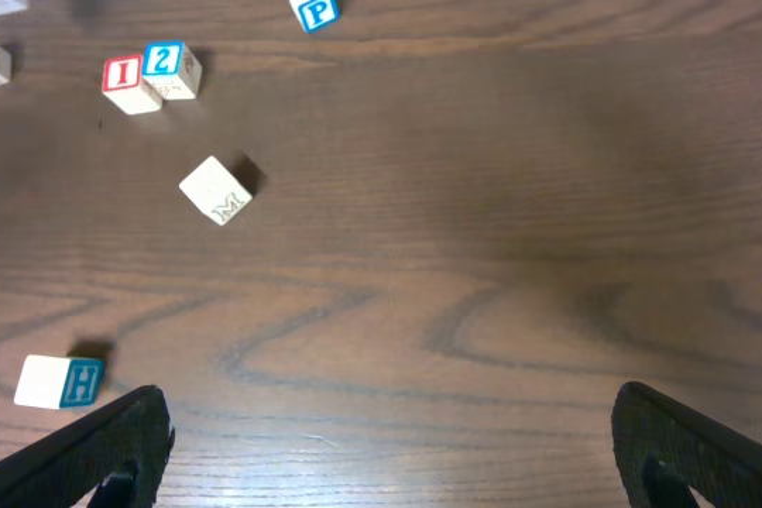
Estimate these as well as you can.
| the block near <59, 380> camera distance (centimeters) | 28.1 |
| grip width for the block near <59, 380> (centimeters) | 3.1 |
